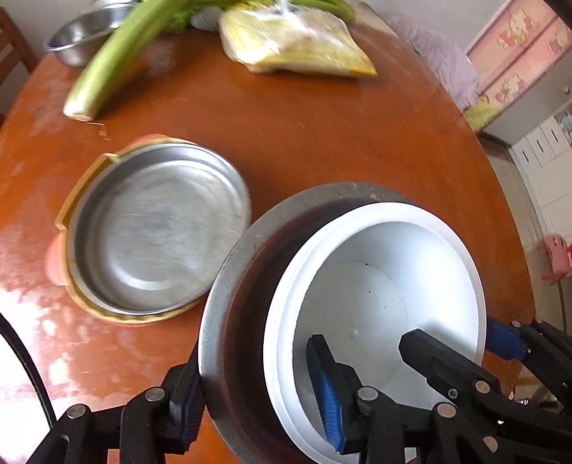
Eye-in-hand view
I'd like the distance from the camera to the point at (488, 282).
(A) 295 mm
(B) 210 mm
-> A
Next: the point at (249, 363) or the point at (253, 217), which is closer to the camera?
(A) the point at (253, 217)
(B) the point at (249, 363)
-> B
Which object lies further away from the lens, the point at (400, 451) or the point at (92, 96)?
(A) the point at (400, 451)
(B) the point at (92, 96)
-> B
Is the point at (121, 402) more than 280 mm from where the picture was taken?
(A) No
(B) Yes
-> A
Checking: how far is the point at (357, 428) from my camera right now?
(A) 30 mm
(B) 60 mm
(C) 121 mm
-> B
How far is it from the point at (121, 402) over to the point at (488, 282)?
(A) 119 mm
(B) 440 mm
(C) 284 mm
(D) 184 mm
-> B
